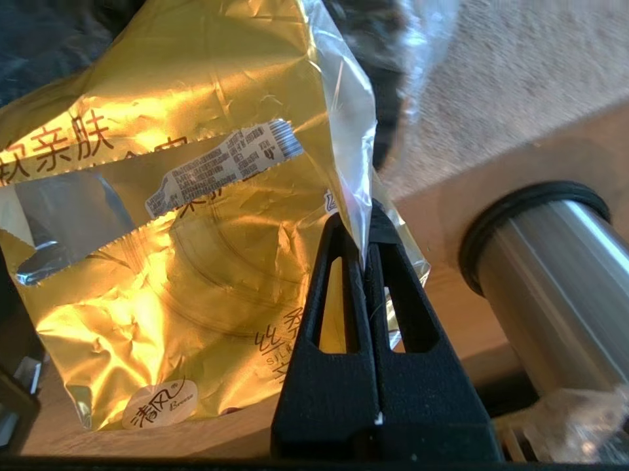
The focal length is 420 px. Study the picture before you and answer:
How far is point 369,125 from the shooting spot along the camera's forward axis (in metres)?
0.116

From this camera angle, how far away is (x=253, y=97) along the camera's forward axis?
11.1cm

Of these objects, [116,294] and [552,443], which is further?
[552,443]

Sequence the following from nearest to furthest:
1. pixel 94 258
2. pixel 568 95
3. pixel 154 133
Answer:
pixel 154 133
pixel 94 258
pixel 568 95

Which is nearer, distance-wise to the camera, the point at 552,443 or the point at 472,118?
the point at 552,443

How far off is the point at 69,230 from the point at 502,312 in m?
0.576

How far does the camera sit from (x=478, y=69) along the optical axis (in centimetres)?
48.5

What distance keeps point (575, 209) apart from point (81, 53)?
589mm

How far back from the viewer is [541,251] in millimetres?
547

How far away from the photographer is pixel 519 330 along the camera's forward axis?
0.539 m

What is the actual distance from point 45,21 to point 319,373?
0.818ft

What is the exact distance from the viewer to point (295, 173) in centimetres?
12.7

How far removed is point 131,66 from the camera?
0.109 metres

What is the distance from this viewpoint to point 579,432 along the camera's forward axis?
0.366 metres

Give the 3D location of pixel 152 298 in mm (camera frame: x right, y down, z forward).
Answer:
(-51, 20, 135)

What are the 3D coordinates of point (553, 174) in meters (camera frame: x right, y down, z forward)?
(0.336, -0.085, 0.582)

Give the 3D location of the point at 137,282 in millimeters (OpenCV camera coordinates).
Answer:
(-55, 15, 133)

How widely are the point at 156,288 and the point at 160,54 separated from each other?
69 mm

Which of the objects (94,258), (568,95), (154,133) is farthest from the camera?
(568,95)

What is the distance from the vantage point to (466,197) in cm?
59.7

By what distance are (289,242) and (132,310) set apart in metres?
0.054

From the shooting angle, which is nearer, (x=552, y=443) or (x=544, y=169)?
(x=552, y=443)
